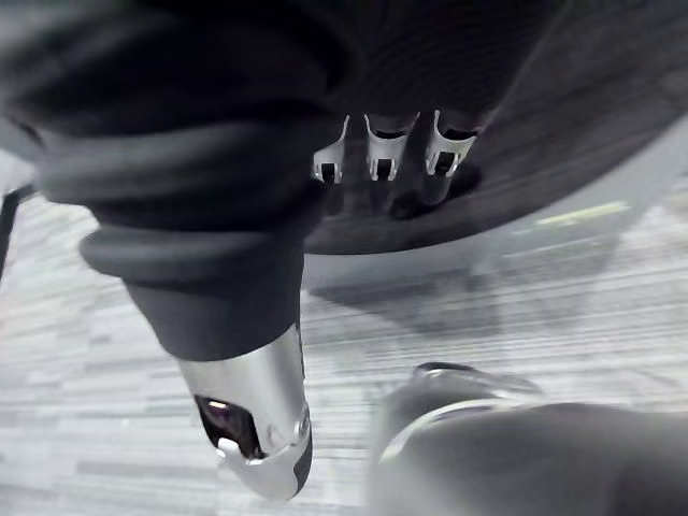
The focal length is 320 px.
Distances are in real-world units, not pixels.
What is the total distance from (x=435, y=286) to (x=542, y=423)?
16.66 inches

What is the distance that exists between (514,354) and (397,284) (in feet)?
0.728

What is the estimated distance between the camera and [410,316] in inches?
23.18

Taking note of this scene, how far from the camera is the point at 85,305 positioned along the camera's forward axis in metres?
0.995

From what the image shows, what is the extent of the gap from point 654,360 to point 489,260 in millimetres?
256

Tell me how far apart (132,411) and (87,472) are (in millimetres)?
208

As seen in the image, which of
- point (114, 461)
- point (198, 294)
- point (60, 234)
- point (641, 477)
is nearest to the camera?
point (198, 294)

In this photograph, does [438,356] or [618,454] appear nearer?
[618,454]

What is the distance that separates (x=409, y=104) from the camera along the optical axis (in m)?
0.068

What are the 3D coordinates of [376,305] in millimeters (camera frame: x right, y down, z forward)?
(80, 69, 618)

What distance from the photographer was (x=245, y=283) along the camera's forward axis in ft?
0.201

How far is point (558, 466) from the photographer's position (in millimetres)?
152

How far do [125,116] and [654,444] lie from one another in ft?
0.736

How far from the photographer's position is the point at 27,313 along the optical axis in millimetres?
1131

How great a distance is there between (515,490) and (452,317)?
1.384 ft

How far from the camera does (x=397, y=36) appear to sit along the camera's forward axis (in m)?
0.053

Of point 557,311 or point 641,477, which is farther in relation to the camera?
point 557,311

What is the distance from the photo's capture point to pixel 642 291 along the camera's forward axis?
47.0 centimetres

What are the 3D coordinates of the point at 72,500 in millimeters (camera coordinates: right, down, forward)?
(-674, 594, 813)

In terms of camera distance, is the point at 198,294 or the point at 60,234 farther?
the point at 60,234

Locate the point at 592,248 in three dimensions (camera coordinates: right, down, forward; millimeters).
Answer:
(407, -32, 508)

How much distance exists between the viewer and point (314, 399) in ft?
2.025

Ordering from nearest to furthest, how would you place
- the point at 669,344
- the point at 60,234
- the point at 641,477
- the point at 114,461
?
the point at 641,477 → the point at 669,344 → the point at 114,461 → the point at 60,234
